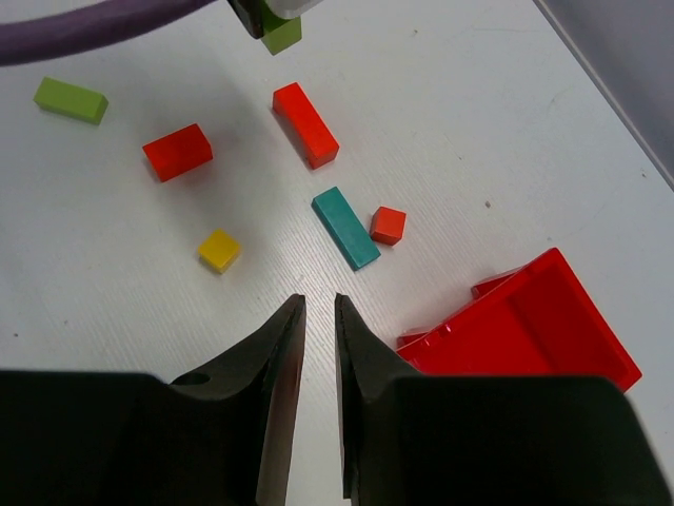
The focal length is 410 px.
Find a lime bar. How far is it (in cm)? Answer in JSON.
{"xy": [59, 97], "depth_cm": 34.7}
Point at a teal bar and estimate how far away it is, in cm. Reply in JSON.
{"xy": [331, 206], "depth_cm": 36.9}
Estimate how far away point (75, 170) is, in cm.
34.6
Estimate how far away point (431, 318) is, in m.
0.375
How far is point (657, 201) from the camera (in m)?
0.456
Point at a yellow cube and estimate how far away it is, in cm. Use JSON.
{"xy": [218, 250], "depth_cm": 33.0}
